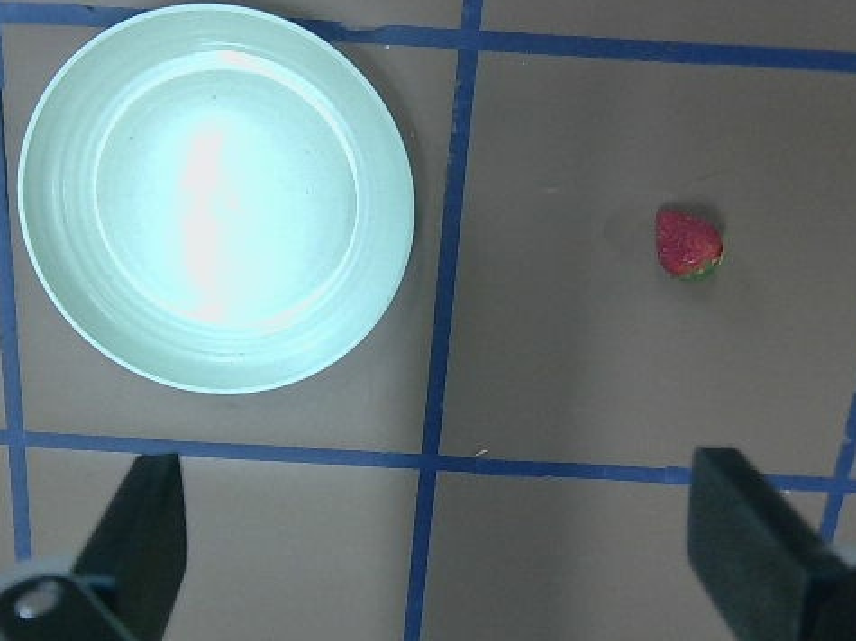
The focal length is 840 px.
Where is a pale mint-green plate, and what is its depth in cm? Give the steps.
Pixel: (218, 211)
Edge pixels: (18, 198), (413, 198)
Size in pixels = 413 − 18 = 395 px
Physical size ≈ 19.3 cm
Depth = focal length × physical size ÷ size in pixels = 840 × 19.3 ÷ 395 = 41.0 cm
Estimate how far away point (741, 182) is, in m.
0.435
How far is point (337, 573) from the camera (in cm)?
50.6
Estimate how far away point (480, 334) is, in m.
0.460
